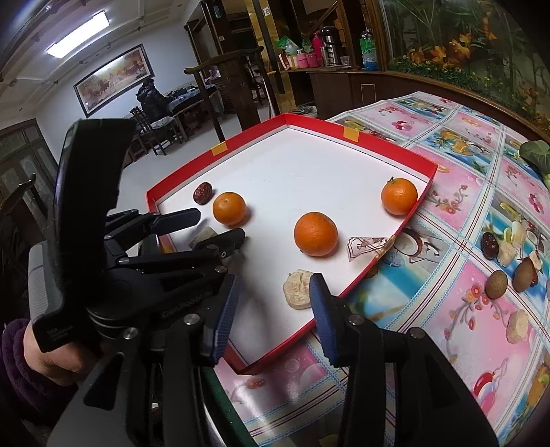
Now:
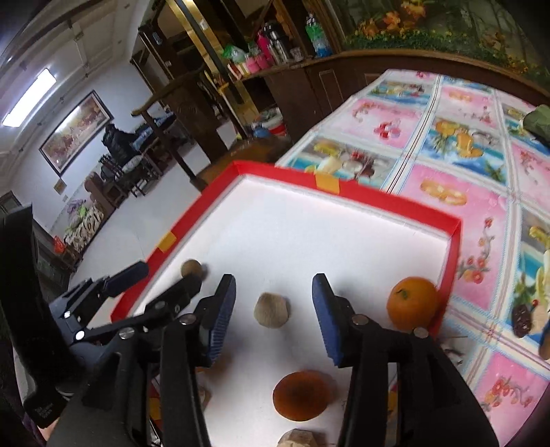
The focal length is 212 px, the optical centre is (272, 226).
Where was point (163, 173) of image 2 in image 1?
[188, 139]
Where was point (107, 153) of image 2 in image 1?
[139, 106]
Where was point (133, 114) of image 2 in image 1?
[186, 71]
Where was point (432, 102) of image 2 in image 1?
[445, 119]
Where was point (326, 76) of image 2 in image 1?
[366, 88]
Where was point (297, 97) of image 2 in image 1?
[335, 100]
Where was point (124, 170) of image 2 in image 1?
[152, 126]
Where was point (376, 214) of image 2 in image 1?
[380, 160]
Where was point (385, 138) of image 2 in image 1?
[399, 128]
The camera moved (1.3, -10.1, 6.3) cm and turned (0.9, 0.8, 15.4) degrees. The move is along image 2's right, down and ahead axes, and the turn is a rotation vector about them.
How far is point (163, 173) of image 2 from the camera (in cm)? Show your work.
Same point in image 1: (188, 139)
Lens distortion: too large to triangulate
Depth ≈ 309.4 cm
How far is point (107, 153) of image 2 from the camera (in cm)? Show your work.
Same point in image 1: (139, 106)
Lens distortion: too large to triangulate
Depth ≈ 256.0 cm
